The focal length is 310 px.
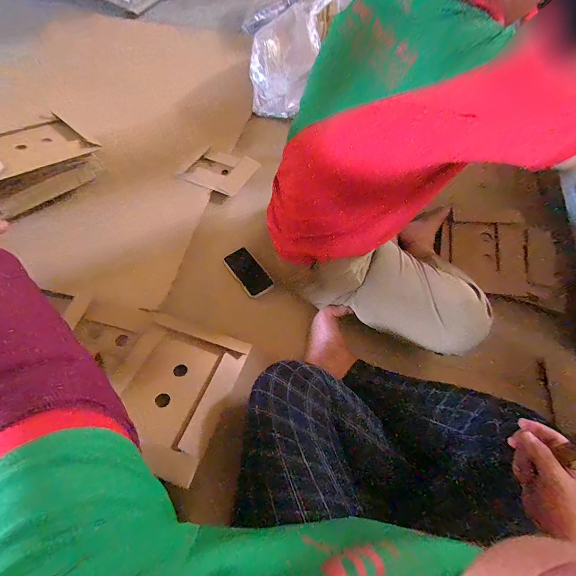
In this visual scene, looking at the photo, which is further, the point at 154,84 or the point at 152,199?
the point at 154,84

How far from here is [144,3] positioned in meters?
1.778

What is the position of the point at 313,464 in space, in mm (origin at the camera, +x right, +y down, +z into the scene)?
(40, 282, 491)

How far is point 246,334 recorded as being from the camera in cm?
76.3

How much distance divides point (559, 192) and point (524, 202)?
0.078 meters

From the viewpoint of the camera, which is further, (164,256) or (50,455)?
(164,256)

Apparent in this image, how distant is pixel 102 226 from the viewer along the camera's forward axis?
0.960 meters

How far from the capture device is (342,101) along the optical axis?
0.566m

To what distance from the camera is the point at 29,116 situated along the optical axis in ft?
3.797

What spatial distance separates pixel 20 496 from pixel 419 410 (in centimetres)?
55.9

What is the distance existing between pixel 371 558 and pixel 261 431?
1.129 ft

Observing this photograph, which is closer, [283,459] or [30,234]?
[283,459]

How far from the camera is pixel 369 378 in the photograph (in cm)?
61.9

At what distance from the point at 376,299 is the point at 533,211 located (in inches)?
23.93

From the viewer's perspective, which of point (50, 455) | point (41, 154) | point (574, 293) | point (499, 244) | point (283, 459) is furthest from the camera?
point (41, 154)

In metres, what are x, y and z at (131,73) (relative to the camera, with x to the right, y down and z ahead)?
(-0.704, -0.960, 1.377)

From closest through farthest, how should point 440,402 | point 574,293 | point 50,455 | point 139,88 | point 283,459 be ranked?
1. point 50,455
2. point 283,459
3. point 440,402
4. point 574,293
5. point 139,88

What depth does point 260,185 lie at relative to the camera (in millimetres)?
1046

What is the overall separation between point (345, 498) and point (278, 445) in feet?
0.419

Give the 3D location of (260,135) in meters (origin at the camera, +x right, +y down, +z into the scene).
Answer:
(-0.112, -0.631, 1.272)

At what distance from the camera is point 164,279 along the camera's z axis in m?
0.866

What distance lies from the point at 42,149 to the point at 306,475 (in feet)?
3.862

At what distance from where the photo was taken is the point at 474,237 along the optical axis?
0.847 metres
